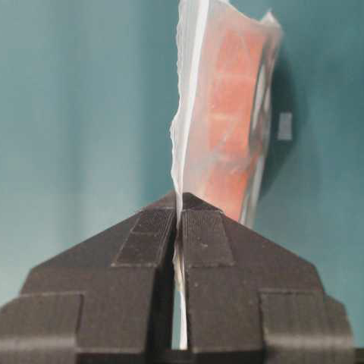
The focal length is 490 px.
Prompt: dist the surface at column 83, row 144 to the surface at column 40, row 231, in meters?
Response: Straight line: 0.080 m.

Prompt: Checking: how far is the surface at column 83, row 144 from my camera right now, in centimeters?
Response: 35.7 cm.

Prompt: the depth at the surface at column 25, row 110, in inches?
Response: Depth: 14.1 in.

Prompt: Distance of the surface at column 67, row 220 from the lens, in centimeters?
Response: The depth is 37.5 cm.

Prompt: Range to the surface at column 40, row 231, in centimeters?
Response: Maybe 38.2 cm.

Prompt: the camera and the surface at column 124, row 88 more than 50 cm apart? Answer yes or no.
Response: no

